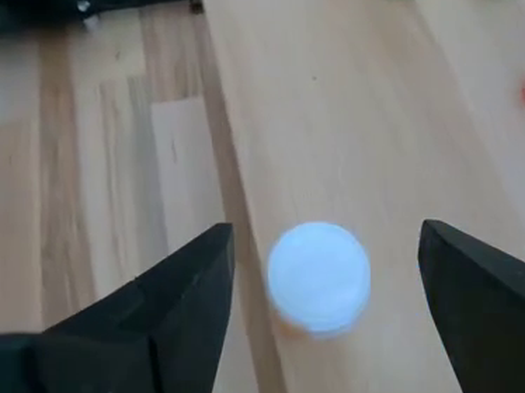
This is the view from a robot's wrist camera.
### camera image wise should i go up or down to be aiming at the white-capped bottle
Down.

